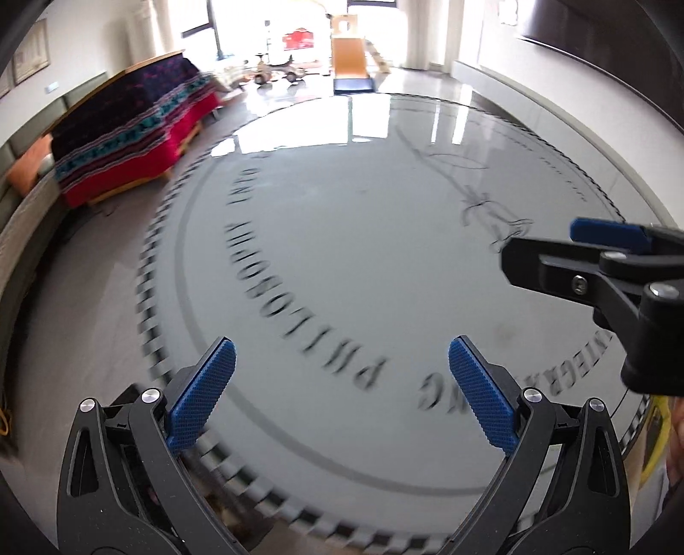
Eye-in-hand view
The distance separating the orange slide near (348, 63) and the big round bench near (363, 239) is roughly 2549 millimeters.
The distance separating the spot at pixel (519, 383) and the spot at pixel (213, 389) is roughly 195 millimeters.
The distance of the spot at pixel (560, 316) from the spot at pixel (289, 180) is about 324 millimeters.
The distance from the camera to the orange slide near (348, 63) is 1905 millimeters.
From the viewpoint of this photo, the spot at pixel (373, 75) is 2313 millimeters away.
